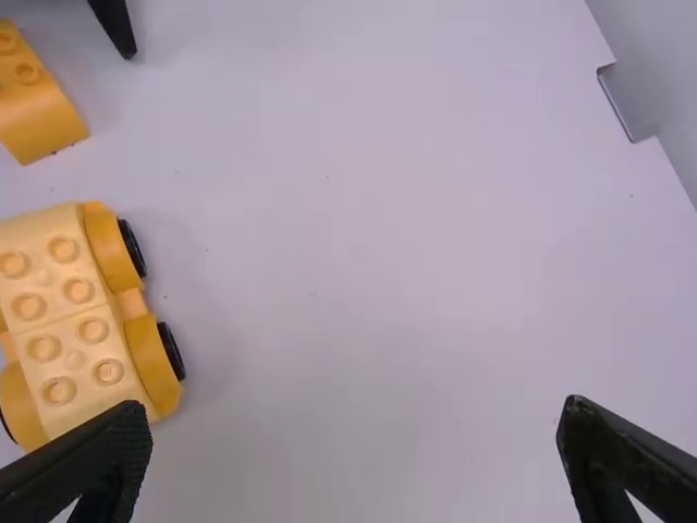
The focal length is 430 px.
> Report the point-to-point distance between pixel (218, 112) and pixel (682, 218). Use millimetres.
Roughly 344 millimetres
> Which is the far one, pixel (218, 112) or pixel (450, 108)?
Pixel (450, 108)
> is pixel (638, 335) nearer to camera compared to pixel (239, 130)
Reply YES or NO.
NO
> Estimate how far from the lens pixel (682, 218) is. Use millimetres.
Roughly 326 millimetres
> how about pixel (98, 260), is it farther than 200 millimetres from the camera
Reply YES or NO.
NO
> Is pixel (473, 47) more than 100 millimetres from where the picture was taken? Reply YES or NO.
YES
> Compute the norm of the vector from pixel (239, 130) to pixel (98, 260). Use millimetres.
Roughly 103 millimetres
